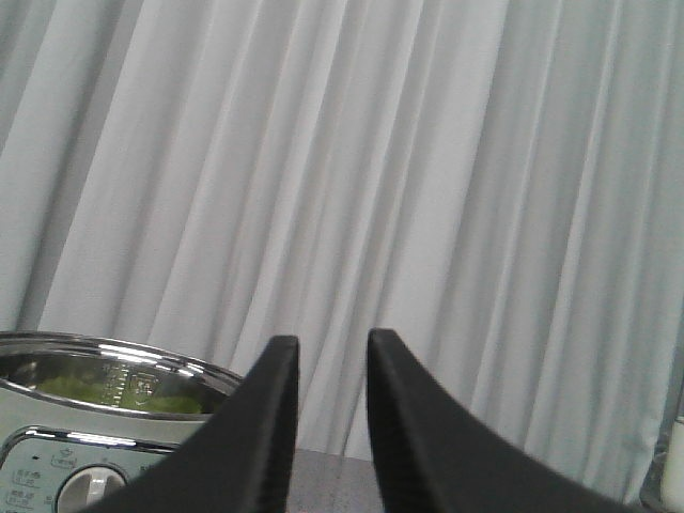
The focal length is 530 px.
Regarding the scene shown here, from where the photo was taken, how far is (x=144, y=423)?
0.339 metres

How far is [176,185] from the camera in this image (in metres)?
0.804

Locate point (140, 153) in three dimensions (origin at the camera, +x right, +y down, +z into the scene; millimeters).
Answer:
(-278, -119, 781)

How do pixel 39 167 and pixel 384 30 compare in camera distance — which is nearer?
pixel 39 167

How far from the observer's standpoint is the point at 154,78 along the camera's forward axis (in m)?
0.793

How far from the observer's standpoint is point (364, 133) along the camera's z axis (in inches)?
34.21

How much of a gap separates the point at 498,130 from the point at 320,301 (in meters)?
0.438

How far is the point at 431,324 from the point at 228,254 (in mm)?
347

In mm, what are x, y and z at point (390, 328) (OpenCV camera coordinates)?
(100, 155, 861)

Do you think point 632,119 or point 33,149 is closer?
point 33,149

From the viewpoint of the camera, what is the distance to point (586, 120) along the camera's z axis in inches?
37.86

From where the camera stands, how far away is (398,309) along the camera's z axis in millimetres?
863

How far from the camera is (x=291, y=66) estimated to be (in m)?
0.845

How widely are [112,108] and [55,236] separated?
200mm

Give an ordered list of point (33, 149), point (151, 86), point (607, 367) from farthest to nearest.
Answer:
point (607, 367)
point (151, 86)
point (33, 149)

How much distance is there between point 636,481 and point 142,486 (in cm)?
116.0

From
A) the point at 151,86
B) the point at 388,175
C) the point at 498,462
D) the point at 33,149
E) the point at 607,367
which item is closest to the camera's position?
the point at 498,462

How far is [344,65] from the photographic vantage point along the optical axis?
2.857 ft

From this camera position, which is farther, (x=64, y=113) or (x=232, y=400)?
(x=64, y=113)

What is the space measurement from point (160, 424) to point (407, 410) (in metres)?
0.303

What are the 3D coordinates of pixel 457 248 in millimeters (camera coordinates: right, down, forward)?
(220, 25, 902)

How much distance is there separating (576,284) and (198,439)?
99.7 cm

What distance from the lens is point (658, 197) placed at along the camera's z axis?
97.3 centimetres
